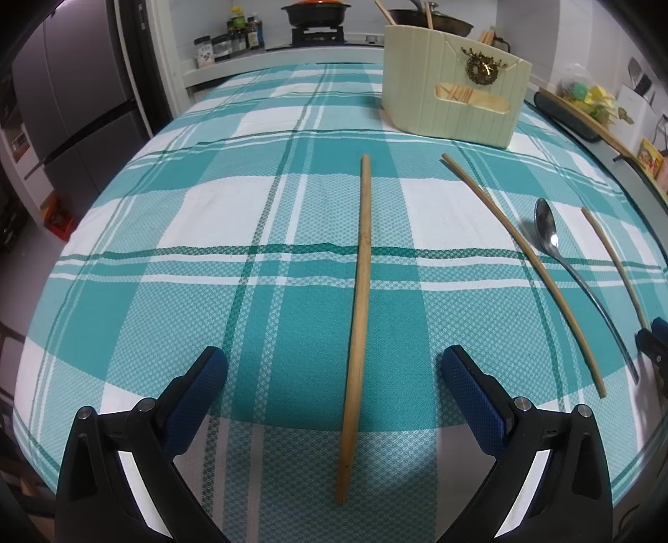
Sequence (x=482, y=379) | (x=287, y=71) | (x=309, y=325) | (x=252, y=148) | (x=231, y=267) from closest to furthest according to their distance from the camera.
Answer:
(x=482, y=379)
(x=309, y=325)
(x=231, y=267)
(x=252, y=148)
(x=287, y=71)

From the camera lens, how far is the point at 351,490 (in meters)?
0.074

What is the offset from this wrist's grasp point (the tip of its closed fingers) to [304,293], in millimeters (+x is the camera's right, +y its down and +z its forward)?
(-14, -26, -2)

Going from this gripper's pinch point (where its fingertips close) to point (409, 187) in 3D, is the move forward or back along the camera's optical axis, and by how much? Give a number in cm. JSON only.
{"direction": "forward", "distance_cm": 4.8}

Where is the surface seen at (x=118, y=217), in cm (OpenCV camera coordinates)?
(-20.6, -5.7, 18.0)

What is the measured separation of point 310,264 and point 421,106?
0.675 feet

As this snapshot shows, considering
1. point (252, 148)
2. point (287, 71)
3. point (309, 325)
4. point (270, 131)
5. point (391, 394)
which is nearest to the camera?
point (391, 394)

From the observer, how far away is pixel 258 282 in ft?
0.436

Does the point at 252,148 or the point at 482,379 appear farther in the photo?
the point at 252,148

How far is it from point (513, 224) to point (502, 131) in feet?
0.504

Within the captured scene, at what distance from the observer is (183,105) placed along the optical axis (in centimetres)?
55.2

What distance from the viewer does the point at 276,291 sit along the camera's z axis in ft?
0.425

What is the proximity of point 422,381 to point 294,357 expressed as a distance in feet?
0.187

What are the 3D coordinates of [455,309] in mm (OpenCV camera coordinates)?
(63, 17, 120)

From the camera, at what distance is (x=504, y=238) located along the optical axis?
0.146 meters

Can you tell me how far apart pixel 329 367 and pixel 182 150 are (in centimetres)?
29.5

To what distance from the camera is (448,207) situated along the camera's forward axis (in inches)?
6.46

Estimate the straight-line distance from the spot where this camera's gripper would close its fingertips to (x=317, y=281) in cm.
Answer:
3.3

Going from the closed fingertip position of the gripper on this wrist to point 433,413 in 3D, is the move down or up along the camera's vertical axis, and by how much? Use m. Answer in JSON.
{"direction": "down", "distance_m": 0.022}

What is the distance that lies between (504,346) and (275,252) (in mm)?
134

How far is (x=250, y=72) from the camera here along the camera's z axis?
51.8 centimetres

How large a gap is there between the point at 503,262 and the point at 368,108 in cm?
26.4

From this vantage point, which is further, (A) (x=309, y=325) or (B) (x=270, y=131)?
(B) (x=270, y=131)

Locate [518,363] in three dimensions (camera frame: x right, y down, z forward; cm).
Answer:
(9.3, 4.3, 9.9)

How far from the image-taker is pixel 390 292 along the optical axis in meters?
0.127

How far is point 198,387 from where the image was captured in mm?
80
